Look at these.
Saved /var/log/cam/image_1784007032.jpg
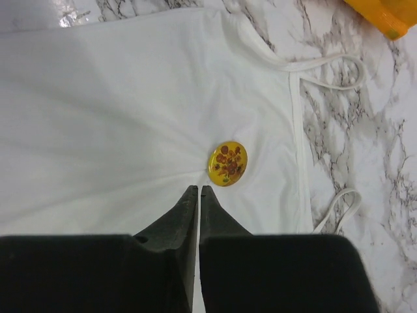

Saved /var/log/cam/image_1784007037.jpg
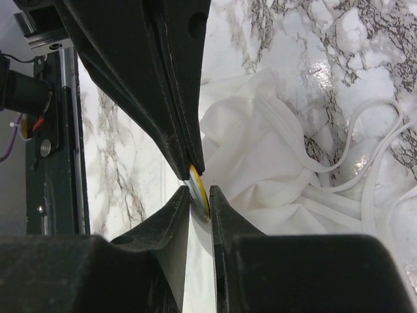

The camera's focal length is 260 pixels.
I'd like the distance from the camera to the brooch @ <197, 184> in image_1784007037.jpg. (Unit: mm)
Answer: approximately 136mm
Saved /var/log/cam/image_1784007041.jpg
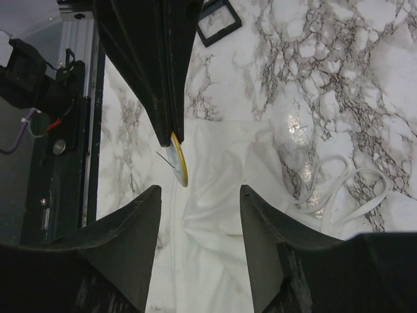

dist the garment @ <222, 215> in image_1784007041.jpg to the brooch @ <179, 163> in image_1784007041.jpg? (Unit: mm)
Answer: approximately 154mm
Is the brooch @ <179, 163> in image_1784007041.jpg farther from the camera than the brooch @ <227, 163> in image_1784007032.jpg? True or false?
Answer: false
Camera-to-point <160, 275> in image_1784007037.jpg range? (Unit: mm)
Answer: approximately 63mm
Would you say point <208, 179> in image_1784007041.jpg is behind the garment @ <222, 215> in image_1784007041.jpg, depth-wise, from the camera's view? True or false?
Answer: true
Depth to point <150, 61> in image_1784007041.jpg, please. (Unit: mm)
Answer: approximately 124mm
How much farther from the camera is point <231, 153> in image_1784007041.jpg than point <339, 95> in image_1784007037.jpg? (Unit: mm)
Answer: 119mm
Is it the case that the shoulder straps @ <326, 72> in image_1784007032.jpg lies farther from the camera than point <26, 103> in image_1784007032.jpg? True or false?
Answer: true
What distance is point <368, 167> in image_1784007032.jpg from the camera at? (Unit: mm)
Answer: approximately 319mm
